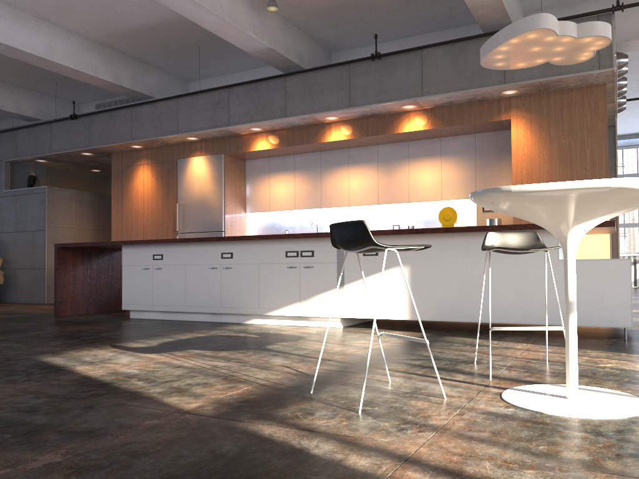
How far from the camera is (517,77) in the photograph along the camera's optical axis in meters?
6.38

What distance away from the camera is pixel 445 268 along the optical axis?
16.6 ft

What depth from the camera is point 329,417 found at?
2.27 metres

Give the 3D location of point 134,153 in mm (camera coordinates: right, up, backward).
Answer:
(-3686, 1729, -9763)

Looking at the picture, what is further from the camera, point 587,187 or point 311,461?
point 587,187

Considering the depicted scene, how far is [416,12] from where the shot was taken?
7.29 meters

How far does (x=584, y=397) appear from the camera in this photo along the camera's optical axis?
2540mm

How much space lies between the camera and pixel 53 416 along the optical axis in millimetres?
2331

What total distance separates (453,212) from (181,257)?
11.8ft

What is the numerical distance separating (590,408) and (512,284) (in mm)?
2519

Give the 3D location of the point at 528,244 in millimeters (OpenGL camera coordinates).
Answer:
(1134, 45, -3385)

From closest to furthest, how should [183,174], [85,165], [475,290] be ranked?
[475,290], [183,174], [85,165]

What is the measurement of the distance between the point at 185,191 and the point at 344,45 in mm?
3463

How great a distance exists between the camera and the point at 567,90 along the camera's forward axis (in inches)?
259

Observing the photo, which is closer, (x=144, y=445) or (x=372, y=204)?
(x=144, y=445)

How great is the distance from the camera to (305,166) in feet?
29.0

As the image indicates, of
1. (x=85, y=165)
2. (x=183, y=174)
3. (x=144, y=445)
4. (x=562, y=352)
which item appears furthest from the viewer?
(x=85, y=165)

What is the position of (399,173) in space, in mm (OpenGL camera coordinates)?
(830, 1153, -8110)

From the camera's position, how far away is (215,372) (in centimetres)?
328

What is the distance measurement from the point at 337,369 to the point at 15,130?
9.80m

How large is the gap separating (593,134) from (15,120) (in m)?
11.7

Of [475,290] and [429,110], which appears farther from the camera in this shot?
[429,110]

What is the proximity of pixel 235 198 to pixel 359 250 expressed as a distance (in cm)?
686
